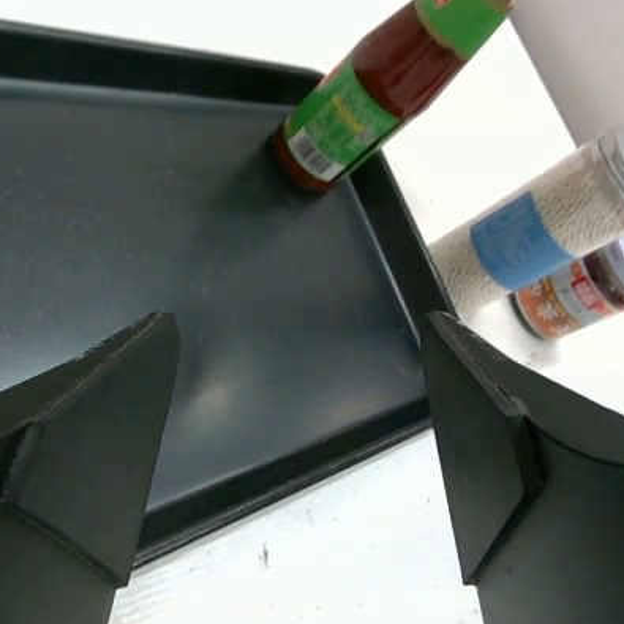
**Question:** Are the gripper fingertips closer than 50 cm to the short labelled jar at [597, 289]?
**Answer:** yep

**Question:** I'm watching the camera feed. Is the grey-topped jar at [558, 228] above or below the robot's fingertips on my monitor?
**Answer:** above

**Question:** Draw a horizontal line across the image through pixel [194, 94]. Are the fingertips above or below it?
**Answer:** below

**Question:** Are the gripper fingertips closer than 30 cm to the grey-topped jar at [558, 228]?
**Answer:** yep

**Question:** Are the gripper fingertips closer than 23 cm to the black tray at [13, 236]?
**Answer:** yep

